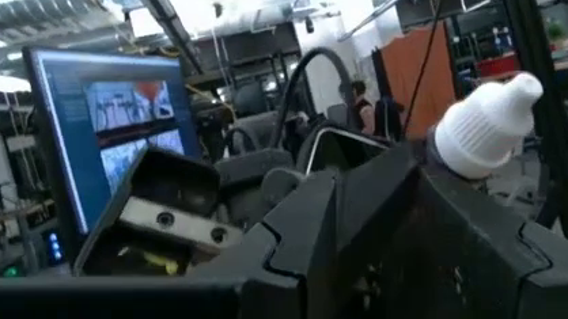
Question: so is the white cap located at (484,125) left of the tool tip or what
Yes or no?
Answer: no

